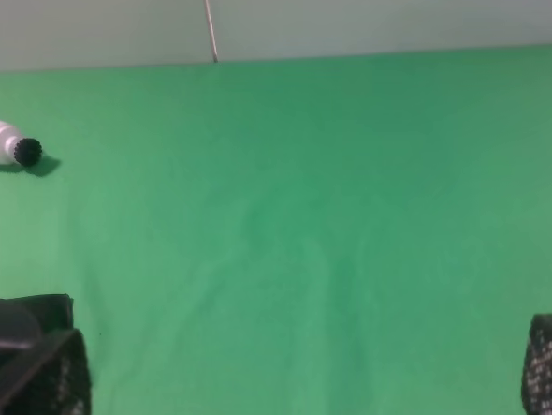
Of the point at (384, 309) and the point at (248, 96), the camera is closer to the point at (384, 309).
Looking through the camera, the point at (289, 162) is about 54.3 cm away.
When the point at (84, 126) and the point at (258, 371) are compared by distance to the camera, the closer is the point at (258, 371).
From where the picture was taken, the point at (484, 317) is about 41.3 cm away.
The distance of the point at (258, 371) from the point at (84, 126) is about 33.8 cm.
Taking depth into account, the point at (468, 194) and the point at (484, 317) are 12.9 cm apart.
